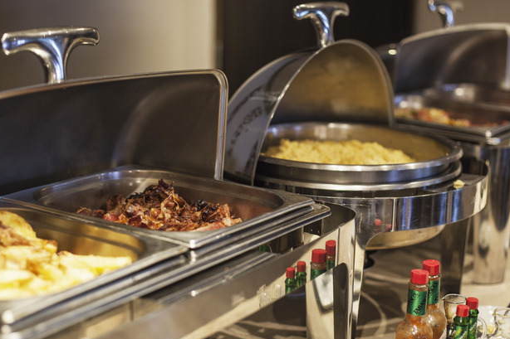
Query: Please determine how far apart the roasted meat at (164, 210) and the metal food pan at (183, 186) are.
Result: About 0.3ft.
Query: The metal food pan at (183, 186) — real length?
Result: around 1.3ft
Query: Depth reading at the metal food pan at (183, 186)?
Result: It's about 4.6ft away.
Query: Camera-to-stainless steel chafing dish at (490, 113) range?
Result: 6.7ft from the camera.
